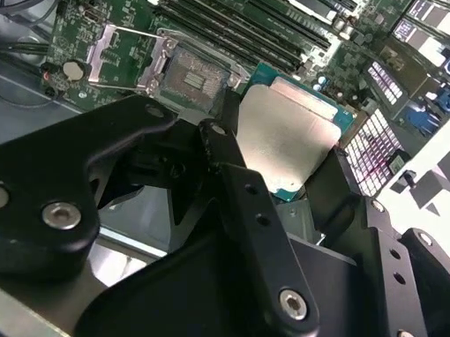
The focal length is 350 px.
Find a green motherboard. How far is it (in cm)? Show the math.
Position in the image: (174, 22)
Edges: (55, 27), (392, 27)
Size in the image = 392 − 55 = 337 px
Actual size ≈ 32.5 cm
Depth = focal length × actual size / size in the image = 350 × 32.5 / 337 = 33.8 cm
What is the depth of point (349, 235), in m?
0.110
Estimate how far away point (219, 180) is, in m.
0.088
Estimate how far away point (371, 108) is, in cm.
34.0
